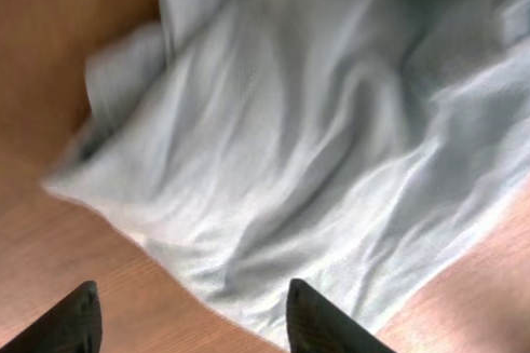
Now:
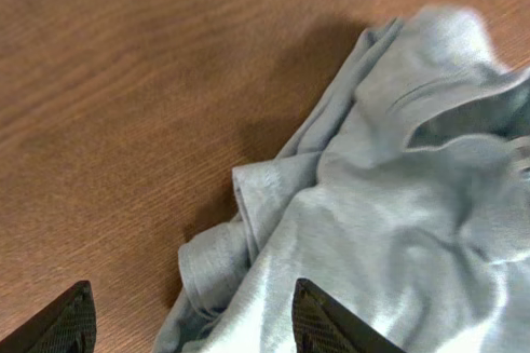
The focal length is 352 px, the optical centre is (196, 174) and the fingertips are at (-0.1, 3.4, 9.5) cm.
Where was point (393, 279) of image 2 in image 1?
[330, 93]
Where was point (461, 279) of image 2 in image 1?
[401, 101]
